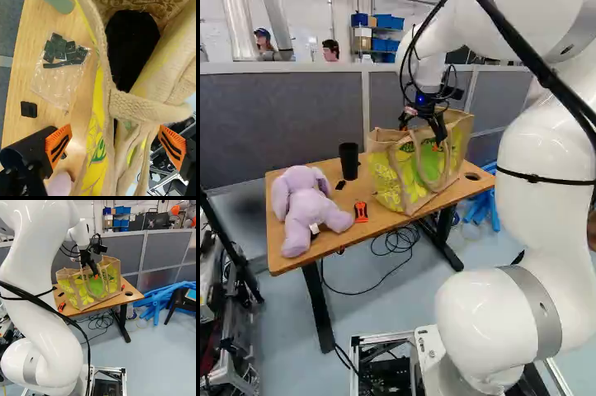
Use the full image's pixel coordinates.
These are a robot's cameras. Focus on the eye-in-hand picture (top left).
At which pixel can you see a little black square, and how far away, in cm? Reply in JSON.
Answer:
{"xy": [28, 109], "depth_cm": 46.7}

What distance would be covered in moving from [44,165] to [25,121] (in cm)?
44.6

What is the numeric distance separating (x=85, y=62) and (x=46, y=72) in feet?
0.48

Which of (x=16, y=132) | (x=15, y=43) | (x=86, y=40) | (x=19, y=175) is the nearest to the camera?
(x=19, y=175)

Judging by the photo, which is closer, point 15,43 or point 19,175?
point 19,175

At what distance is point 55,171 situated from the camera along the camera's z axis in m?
0.50

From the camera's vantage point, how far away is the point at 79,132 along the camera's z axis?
0.44m

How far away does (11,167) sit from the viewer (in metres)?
0.33

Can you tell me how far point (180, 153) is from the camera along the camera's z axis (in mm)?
107

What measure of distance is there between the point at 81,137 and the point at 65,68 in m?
0.26

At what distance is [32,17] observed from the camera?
0.41 m

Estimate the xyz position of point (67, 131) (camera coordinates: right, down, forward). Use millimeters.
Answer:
(-45, 51, 172)

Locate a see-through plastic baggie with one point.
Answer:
(55, 84)

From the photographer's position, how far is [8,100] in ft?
1.63

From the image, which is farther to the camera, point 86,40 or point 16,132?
point 16,132

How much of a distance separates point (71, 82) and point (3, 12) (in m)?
0.31

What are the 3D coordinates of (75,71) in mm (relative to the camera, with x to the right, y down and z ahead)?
(-77, -89, 403)

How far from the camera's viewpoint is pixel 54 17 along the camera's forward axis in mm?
394

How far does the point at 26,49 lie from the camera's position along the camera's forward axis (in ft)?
1.44
